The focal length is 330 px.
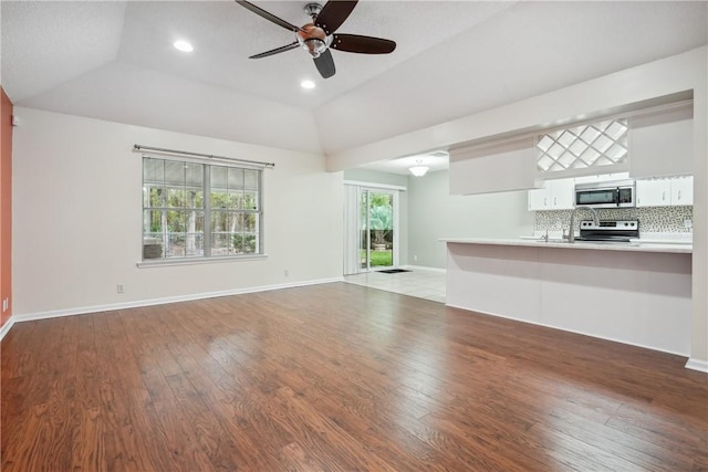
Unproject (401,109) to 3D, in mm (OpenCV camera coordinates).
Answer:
(677, -1815, 4684)

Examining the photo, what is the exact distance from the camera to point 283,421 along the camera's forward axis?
1938 millimetres

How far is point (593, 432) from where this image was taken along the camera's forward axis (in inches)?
72.3

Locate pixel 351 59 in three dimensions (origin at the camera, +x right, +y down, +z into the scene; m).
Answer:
(-0.03, -2.06, 3.78)

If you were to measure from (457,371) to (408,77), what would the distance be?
11.3ft

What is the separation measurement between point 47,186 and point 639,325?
6943 mm

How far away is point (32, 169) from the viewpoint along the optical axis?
4051 millimetres

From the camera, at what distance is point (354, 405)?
2.12 m

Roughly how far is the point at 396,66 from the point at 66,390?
441 centimetres

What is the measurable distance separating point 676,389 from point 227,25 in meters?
4.76

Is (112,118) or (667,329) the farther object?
(112,118)

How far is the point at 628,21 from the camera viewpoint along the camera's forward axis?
2.67m

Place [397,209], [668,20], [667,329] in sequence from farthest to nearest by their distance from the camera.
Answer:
[397,209] → [667,329] → [668,20]

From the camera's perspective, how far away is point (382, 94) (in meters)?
4.55

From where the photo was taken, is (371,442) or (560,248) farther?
(560,248)

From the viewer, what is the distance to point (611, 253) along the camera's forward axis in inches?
134

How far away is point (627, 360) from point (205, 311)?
4.78 meters

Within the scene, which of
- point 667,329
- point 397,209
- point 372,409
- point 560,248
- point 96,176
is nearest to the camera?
point 372,409

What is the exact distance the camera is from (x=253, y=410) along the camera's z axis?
6.75 feet

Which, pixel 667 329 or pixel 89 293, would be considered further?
pixel 89 293

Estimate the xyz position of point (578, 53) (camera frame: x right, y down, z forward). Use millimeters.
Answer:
(2088, -1701, 3033)

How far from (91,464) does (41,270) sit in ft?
12.3

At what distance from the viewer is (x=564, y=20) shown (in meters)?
2.83
